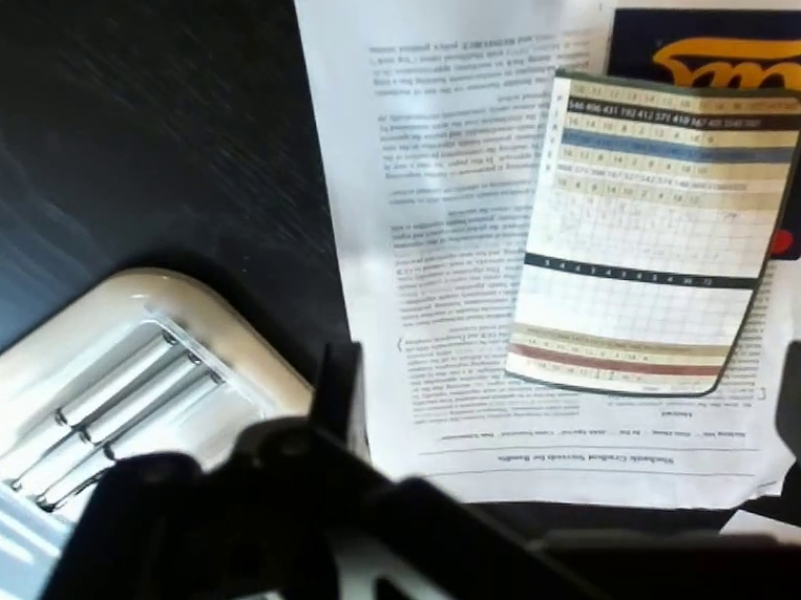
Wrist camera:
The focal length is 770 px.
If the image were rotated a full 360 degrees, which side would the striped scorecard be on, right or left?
right
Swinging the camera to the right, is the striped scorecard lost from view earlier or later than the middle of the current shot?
later
